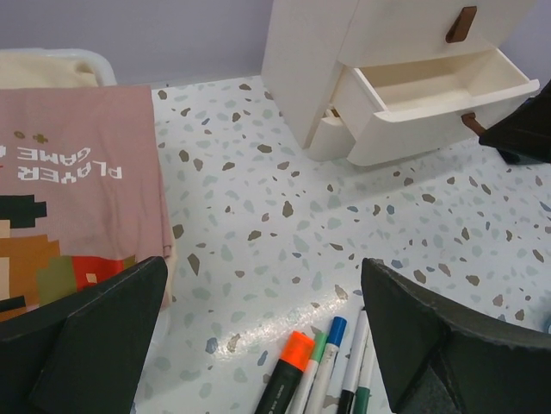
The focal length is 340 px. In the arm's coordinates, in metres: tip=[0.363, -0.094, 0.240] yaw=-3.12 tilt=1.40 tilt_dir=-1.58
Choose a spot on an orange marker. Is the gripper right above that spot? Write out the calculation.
Orange marker: pixel (286, 377)
Where the gripper would land: (233, 351)
Gap right in the image ~ 0.051 m
Gap up in the image ~ -0.025 m
Image right, in the arm's axes = (cos(yaw), sin(yaw)) = (cos(-3.12), sin(-3.12)) = (-1.000, -0.022)
Image up, in the arm's axes = (-sin(yaw), cos(yaw)) = (0.022, -1.000)
Move = gap right * image right + gap up * image up = 0.051 * (-1.000, -0.022) + (-0.025) * (0.022, -1.000) = (-0.052, 0.024) m
New position = tip + move = (0.363, -0.094) + (-0.052, 0.024) = (0.311, -0.070) m
Length of the move = sqrt((-0.052)**2 + 0.024**2) = 0.057 m
Lined up (within 0.02 m)? 0.057 >= 0.02, so no
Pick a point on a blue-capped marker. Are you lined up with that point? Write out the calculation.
Blue-capped marker: pixel (318, 394)
Where the gripper would land: (233, 351)
Gap right in the image ~ 0.085 m
Gap up in the image ~ -0.040 m
Image right, in the arm's axes = (cos(yaw), sin(yaw)) = (cos(-3.12), sin(-3.12)) = (-1.000, -0.022)
Image up, in the arm's axes = (-sin(yaw), cos(yaw)) = (0.022, -1.000)
Move = gap right * image right + gap up * image up = 0.085 * (-1.000, -0.022) + (-0.040) * (0.022, -1.000) = (-0.086, 0.038) m
New position = tip + move = (0.363, -0.094) + (-0.086, 0.038) = (0.277, -0.056) m
Length of the move = sqrt((-0.086)**2 + 0.038**2) = 0.094 m
Lined up (within 0.02 m)? 0.094 >= 0.02, so no
